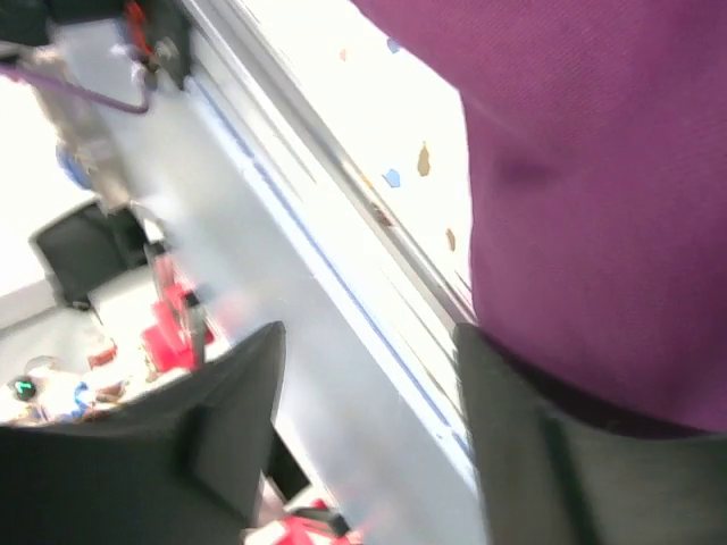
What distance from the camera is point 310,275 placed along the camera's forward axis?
347 millimetres

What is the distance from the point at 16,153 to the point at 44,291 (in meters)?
0.644

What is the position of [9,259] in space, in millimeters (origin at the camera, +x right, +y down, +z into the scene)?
(-1686, -94, 2049)

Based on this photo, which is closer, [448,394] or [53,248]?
[448,394]

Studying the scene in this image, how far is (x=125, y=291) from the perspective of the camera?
2.150m

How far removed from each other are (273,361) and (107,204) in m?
0.772

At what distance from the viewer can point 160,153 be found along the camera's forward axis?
1.710 ft

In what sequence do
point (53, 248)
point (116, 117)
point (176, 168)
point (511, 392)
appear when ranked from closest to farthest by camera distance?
point (511, 392) → point (176, 168) → point (116, 117) → point (53, 248)

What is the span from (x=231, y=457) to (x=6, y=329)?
261.9cm

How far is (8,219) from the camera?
2034 mm

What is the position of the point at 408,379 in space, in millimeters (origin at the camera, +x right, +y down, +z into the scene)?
(24, 68, 302)

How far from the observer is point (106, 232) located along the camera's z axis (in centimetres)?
211.3

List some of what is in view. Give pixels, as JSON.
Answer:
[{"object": "cloth", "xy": [591, 170]}]

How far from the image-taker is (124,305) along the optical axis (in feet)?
7.002

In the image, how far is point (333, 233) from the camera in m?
0.289

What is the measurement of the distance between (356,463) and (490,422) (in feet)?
1.427

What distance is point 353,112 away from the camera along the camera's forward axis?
0.722 feet

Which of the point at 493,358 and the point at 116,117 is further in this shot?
the point at 116,117
